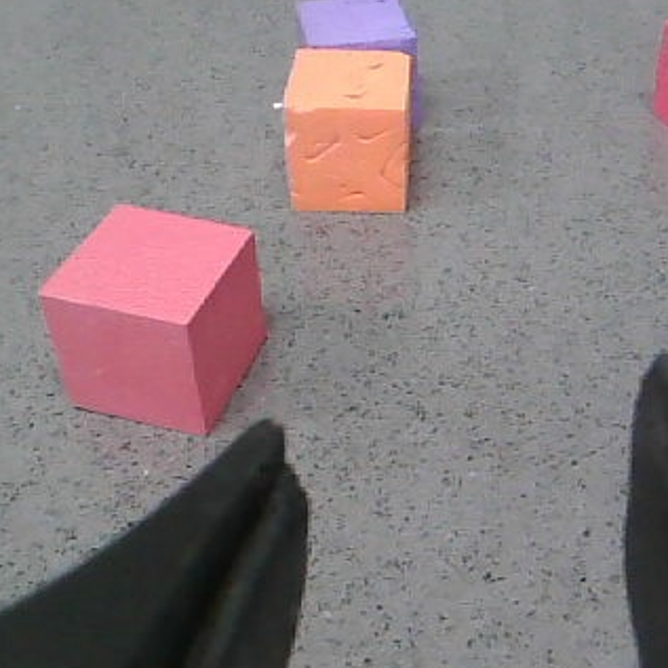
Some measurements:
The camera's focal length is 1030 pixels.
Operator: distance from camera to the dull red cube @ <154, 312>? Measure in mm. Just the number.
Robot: 380
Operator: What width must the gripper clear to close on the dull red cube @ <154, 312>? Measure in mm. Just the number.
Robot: 96
